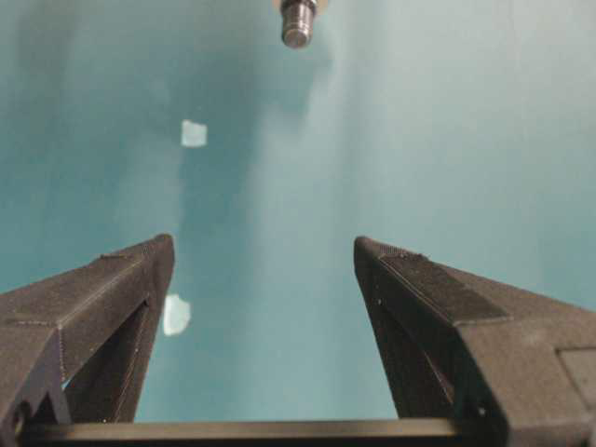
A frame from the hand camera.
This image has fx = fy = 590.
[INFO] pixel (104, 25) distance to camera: 0.31 m
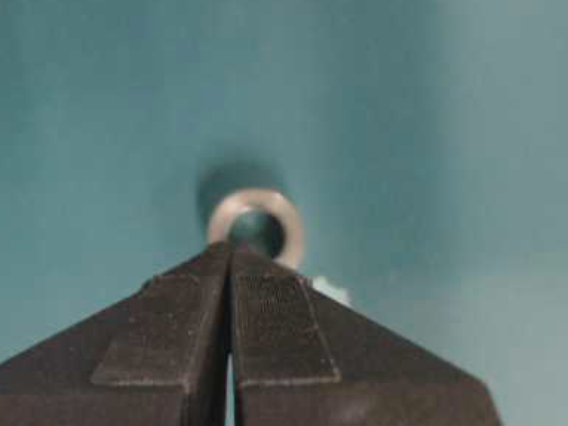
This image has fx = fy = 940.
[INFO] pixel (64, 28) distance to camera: 0.25 m
